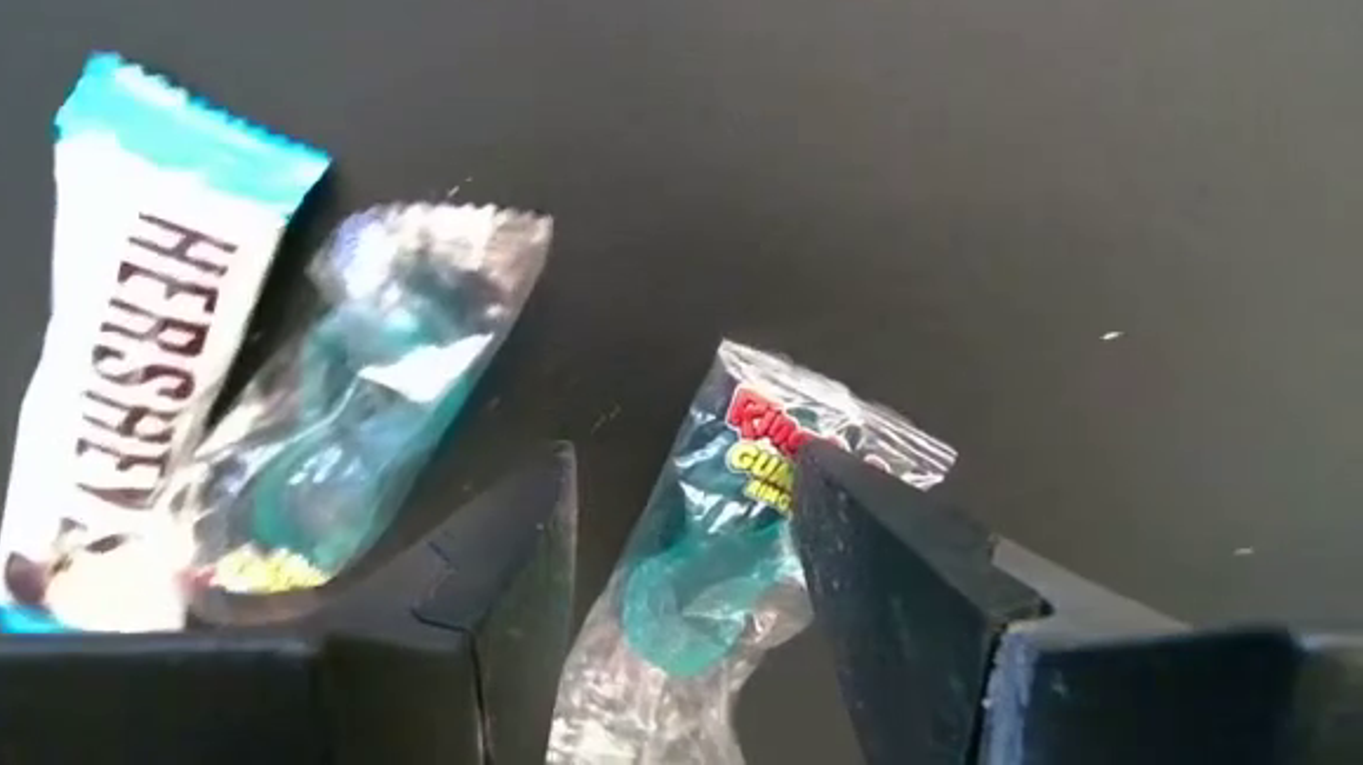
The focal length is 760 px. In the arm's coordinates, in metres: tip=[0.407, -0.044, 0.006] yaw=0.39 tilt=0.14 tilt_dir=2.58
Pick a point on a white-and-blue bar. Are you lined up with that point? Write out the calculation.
White-and-blue bar: at (142, 436)
Spot straight below the gripper: (697, 464)
Gap right in the image ≈ -0.079 m
Gap up in the image ≈ 0.005 m
Image right, in the arm's axes = (cos(yaw), sin(yaw)) = (cos(0.39), sin(0.39)) = (0.925, 0.380)
Image up, in the arm's axes = (-sin(yaw), cos(yaw)) = (-0.380, 0.925)
Move = gap right × image right + gap up × image up = -0.079 × (0.925, 0.380) + 0.005 × (-0.380, 0.925) = (-0.075, -0.025) m
Target = tip + move = (0.407, -0.044) + (-0.075, -0.025) = (0.332, -0.069) m
Distance to move = √((-0.075)² + (-0.025)²) = 0.079 m
Lined up (within 0.02 m)? 0.079 ≥ 0.02, so no
